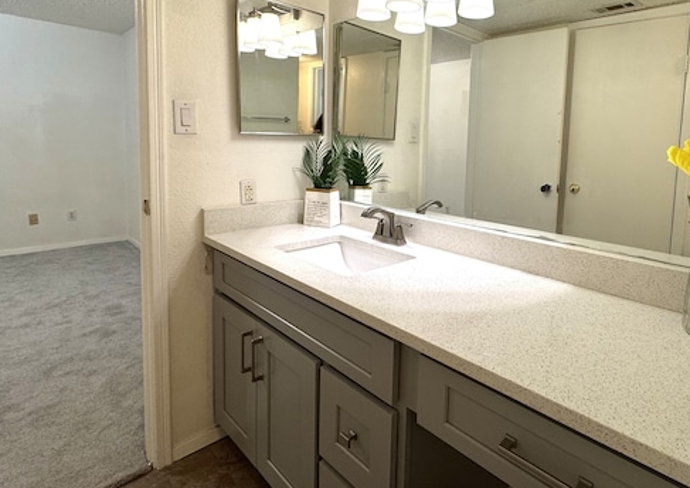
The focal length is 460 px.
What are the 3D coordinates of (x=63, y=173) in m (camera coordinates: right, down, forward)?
(-2.89, -0.72, 4.88)

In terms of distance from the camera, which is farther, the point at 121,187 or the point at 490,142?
the point at 121,187

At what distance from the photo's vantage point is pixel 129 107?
5.06 metres

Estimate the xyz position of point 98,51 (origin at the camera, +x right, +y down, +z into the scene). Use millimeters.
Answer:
(-2554, -2001, 4890)

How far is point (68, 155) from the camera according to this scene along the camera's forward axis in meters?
4.88

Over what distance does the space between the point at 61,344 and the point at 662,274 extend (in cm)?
298

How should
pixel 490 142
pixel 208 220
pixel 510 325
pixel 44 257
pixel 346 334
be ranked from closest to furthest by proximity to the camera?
1. pixel 510 325
2. pixel 346 334
3. pixel 490 142
4. pixel 208 220
5. pixel 44 257

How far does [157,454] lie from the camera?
1.76 metres

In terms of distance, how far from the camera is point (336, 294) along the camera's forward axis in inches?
43.7

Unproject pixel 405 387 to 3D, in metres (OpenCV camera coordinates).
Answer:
(0.13, 0.30, 0.96)

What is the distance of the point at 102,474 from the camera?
1.72 m

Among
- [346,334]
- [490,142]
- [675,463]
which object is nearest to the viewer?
[675,463]

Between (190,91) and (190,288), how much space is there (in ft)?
2.38

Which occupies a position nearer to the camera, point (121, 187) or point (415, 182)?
point (415, 182)

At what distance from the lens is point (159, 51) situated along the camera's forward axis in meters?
1.56

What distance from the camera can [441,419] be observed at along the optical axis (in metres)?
0.88

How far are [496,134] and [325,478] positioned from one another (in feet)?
3.78

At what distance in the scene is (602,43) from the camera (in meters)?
1.18

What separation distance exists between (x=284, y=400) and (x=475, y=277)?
0.67 m

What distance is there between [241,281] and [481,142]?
943 millimetres

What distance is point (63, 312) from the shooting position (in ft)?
10.6

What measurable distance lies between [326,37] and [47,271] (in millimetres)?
3502

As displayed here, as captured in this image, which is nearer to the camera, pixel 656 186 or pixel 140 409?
pixel 656 186
